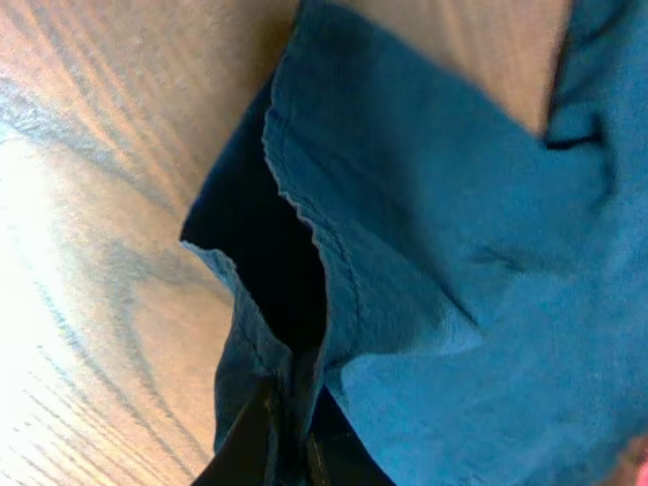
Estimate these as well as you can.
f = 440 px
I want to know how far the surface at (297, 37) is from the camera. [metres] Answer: Roughly 0.222 metres
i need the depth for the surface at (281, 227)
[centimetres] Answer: Roughly 23.0 centimetres
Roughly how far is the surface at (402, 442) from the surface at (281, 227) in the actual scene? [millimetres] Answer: Roughly 195 millimetres
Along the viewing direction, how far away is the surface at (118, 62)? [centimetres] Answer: Roughly 18.6 centimetres
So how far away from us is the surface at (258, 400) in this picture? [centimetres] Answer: Roughly 7.8 centimetres
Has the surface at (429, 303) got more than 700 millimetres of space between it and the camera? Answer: No
